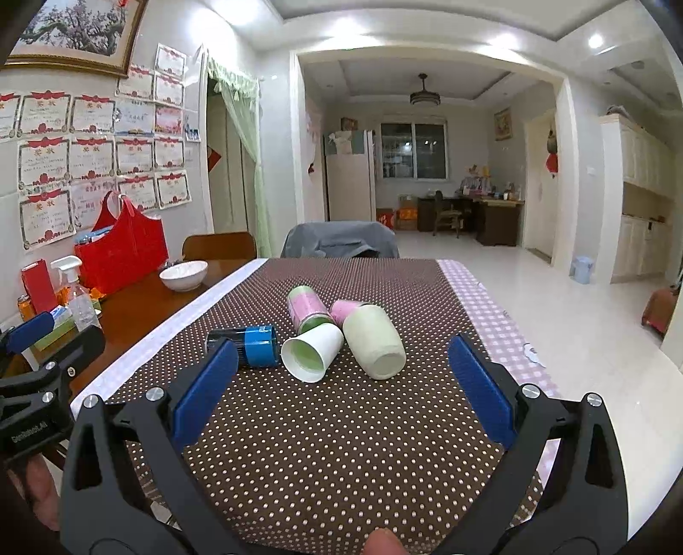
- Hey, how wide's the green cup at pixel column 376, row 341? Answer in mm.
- 71 millimetres
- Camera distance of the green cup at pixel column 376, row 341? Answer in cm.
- 34.3 centimetres
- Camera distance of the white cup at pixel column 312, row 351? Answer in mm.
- 367 millimetres
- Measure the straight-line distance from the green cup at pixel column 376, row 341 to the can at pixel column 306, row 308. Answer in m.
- 0.153 metres
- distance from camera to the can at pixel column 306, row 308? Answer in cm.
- 44.8 centimetres
